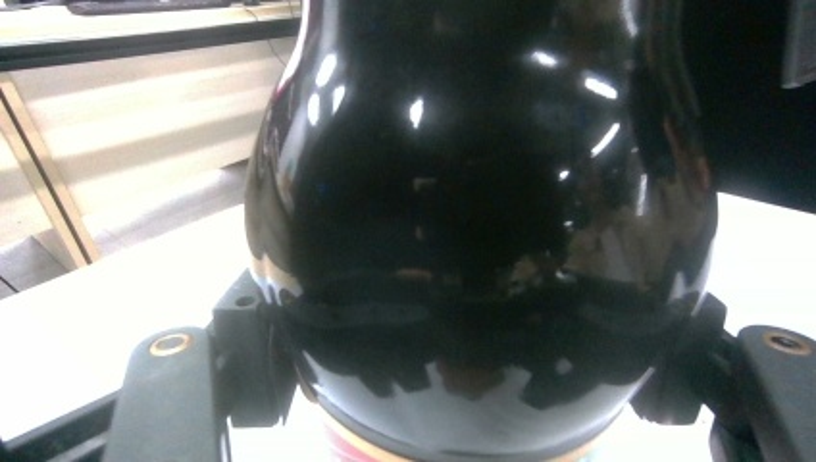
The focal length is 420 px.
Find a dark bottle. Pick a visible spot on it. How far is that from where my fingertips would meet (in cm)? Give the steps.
Where the fingertips would meet: at (446, 255), depth ≈ 11.2 cm
Dark bottle: at (484, 206), depth ≈ 5.1 cm
Ahead = object depth − fingertip depth = 5.1 − 11.2 = -6.1 cm
Right of the fingertips ≈ -0.1 cm
Down from the fingertips ≈ -1.0 cm
Total distance = √(ahead² + right² + down²) = √((-6.1)² + (-0.1)² + (-1.0)²) = 6.2 cm
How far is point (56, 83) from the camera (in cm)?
107.2
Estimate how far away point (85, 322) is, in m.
0.270
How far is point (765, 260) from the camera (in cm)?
30.7
